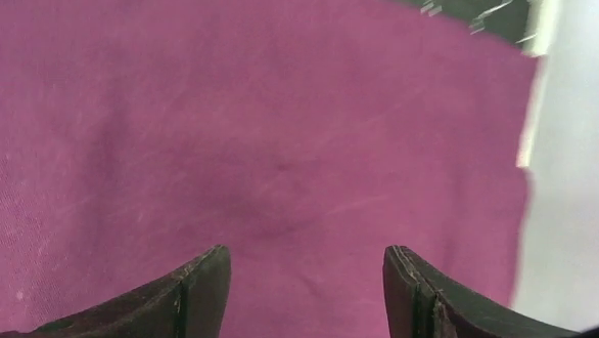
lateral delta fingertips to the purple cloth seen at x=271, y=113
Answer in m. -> I'd say 0.020 meters left.
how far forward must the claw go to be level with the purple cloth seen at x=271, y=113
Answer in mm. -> About 90 millimeters, forward only.
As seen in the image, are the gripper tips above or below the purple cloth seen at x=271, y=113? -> The gripper tips appear below the purple cloth seen at x=271, y=113 in the image.
